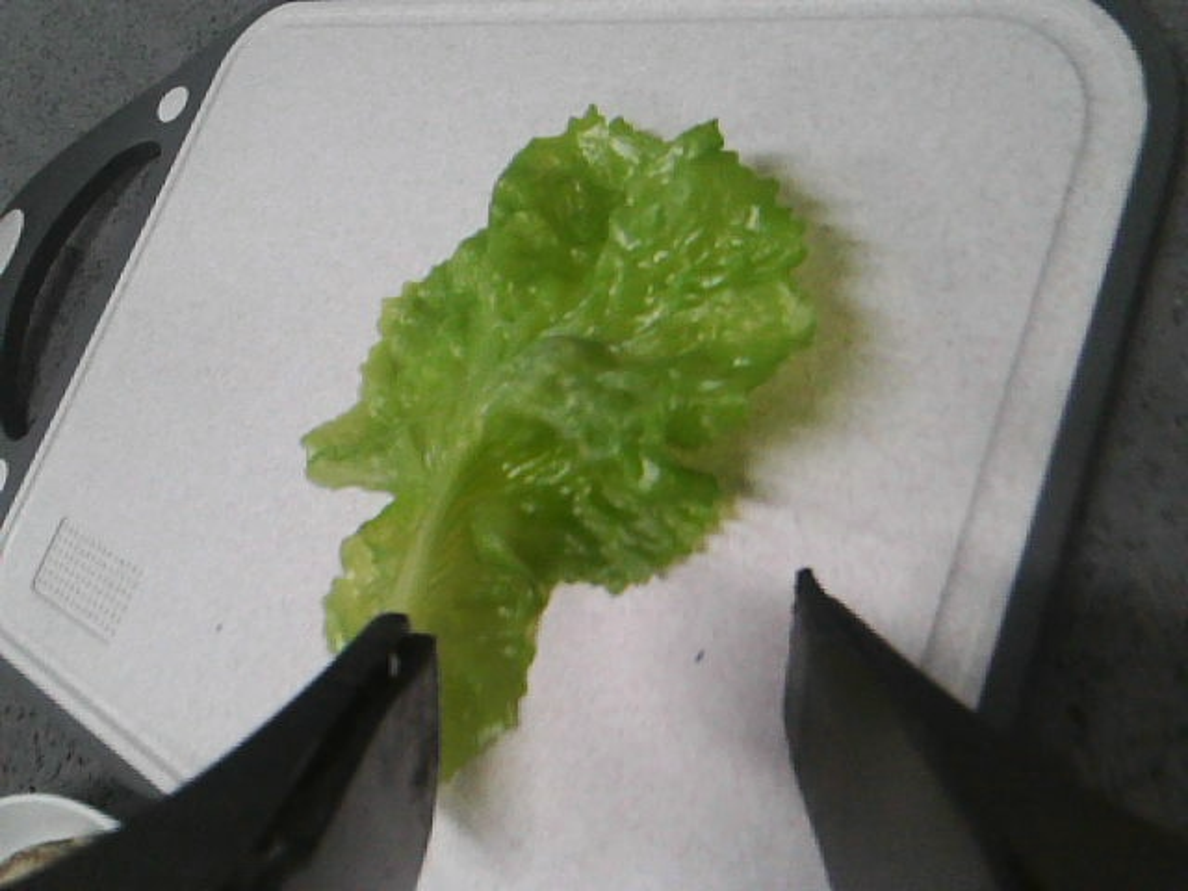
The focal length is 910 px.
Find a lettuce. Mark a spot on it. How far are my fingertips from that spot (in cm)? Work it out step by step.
Where the fingertips would meet: pixel (611, 675), depth ≈ 11.7 cm
Lettuce: pixel (596, 335), depth ≈ 19.3 cm
Ahead = object depth − fingertip depth = 19.3 − 11.7 = 7.6 cm
Right of the fingertips ≈ -0.1 cm
Down from the fingertips ≈ -5.1 cm
Straight-line distance = √(ahead² + right² + down²) = √(7.6² + (-0.1)² + (-5.1)²) = 9.2 cm
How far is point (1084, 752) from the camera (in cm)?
15.3
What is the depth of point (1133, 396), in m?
0.167
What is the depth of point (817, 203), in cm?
20.3
